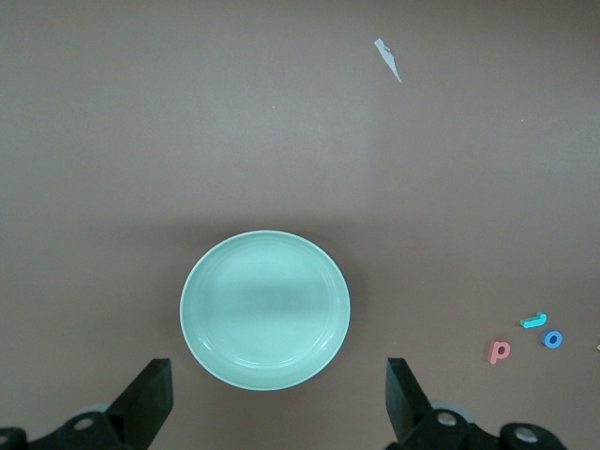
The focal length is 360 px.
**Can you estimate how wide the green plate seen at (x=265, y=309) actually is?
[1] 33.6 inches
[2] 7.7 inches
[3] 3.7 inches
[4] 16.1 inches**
[2]

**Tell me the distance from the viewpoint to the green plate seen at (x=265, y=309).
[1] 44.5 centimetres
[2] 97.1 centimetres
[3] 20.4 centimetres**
[1]

